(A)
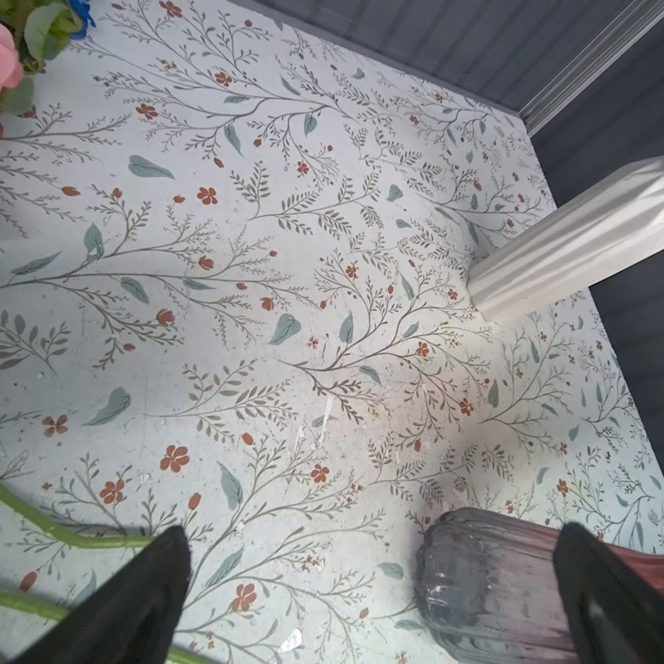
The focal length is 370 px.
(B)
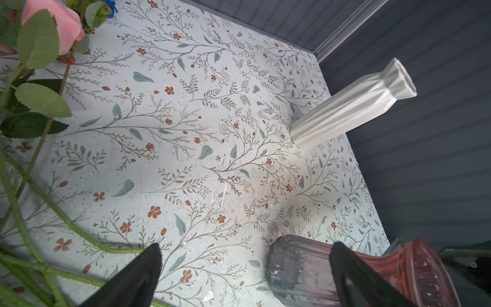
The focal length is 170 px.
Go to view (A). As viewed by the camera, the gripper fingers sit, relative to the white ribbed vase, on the left.
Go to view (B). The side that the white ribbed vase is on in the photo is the right.
